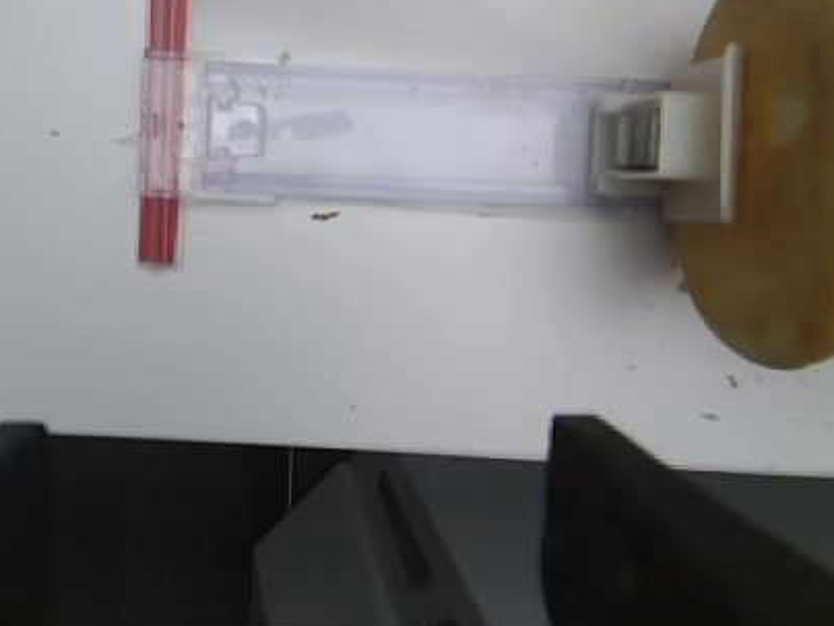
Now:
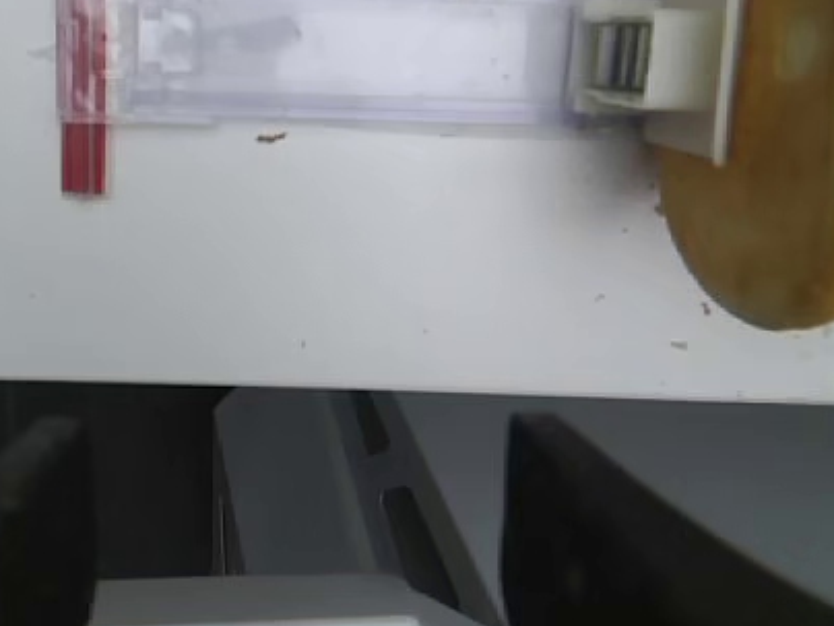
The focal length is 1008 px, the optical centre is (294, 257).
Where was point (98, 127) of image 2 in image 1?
[172, 202]
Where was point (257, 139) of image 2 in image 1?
[312, 217]
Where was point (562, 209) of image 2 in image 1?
[591, 284]
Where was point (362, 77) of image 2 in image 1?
[406, 163]
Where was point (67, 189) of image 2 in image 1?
[142, 258]
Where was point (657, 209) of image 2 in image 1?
[680, 287]
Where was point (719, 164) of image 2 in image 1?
[727, 221]
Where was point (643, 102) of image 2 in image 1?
[657, 174]
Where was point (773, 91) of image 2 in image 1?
[770, 156]
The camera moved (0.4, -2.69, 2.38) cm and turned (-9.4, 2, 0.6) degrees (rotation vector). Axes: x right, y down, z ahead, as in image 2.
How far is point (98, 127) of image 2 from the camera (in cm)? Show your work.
Same point in image 1: (172, 202)
Lens distortion: small
Without the rotation = (172, 202) rotated by (9.4, -2, -0.6) degrees = (131, 34)
Parallax in y = 34 − 127 = -93 px
Pixels from centre = 34 − 257 = -223 px
Depth = (focal length × move down − pixels from centre × move ahead) / parallax = (1008 × (-2.69) − (-223) × 2.38) / (-93) = (-2711.52 − (-530.74)) / (-93) = -2180.78 / (-93) = 23.4 cm
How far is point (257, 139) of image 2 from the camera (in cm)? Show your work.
Same point in image 1: (312, 217)
Lens distortion: small
Without the rotation = (312, 217) rotated by (9.4, -2, -0.6) degrees = (275, 49)
Parallax in y = 49 − 139 = -90 px
Pixels from centre = 49 − 257 = -208 px
Depth = (focal length × move down − pixels from centre × move ahead) / parallax = (1008 × (-2.69) − (-208) × 2.38) / (-90) = (-2711.52 − (-495.04)) / (-90) = -2216.48 / (-90) = 24.6 cm
